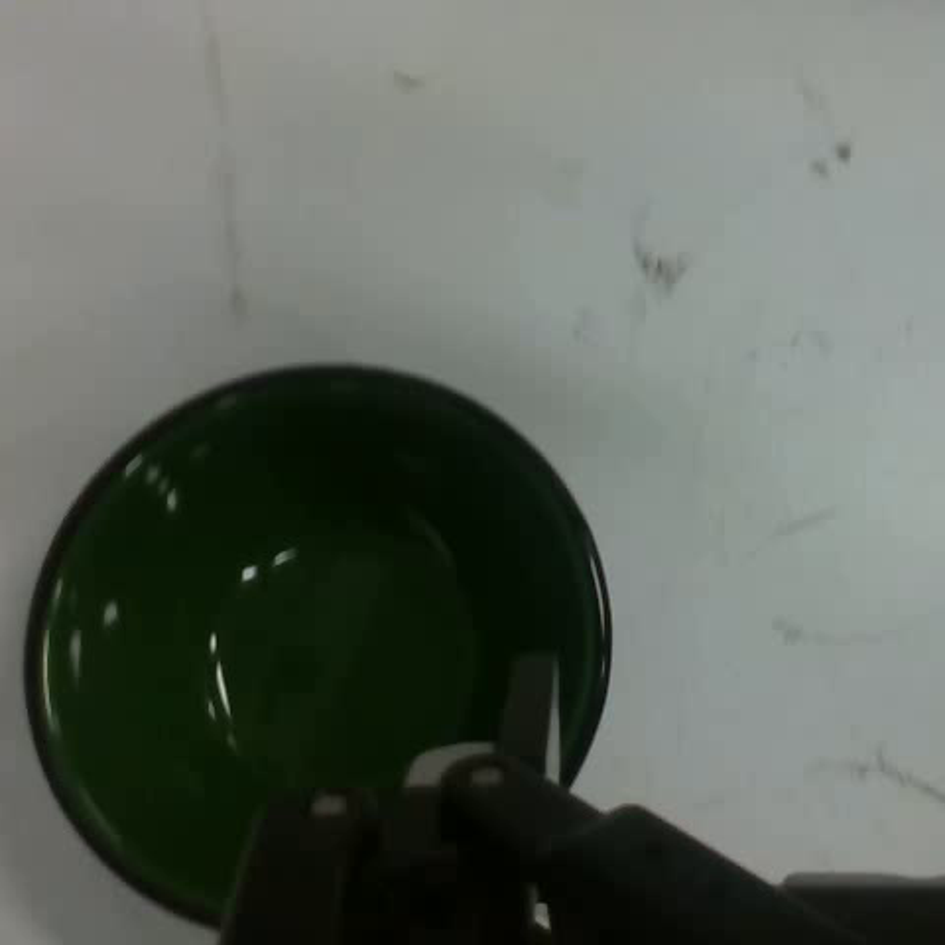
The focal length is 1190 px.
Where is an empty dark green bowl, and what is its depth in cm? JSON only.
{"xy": [308, 630], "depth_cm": 37.3}
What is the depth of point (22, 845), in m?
0.354
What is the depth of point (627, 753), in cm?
37.9
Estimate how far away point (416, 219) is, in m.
0.418
